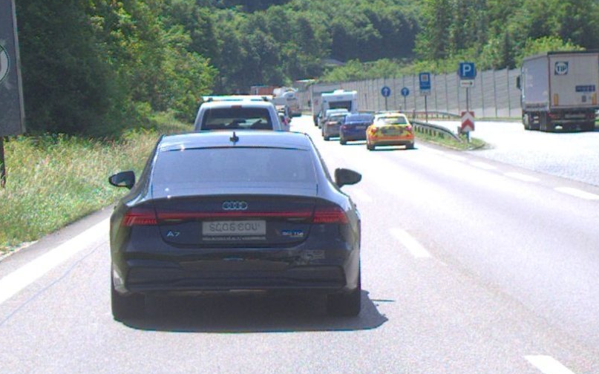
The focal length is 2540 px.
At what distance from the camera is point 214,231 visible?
1799 cm

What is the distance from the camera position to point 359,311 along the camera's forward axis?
736 inches

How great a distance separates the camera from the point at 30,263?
26.7 metres

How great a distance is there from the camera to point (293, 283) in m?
17.8

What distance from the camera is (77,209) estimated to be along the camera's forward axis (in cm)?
3507

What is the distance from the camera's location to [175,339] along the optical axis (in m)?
17.4

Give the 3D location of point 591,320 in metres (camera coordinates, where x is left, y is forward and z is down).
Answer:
(-2.19, 19.28, 1.00)

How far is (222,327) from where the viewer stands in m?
18.7

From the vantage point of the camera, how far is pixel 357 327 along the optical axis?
18.6 metres

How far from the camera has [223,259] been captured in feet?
58.5
